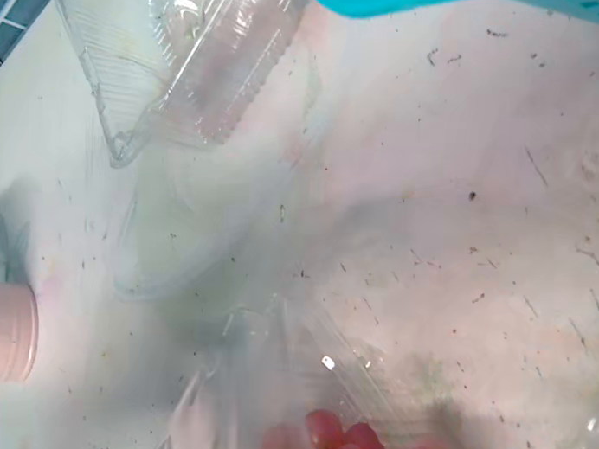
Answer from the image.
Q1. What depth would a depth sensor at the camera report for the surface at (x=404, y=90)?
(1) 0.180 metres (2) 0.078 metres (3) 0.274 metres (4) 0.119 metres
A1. (3)

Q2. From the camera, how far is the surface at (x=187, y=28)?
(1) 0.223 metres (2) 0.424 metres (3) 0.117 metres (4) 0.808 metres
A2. (2)

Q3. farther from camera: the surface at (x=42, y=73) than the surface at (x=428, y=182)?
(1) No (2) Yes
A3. (2)

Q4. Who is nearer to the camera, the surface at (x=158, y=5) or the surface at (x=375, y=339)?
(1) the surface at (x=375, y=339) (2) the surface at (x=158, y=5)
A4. (1)

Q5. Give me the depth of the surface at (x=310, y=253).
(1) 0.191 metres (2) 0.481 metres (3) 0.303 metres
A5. (3)

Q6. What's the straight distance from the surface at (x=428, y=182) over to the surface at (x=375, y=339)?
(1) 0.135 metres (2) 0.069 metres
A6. (2)

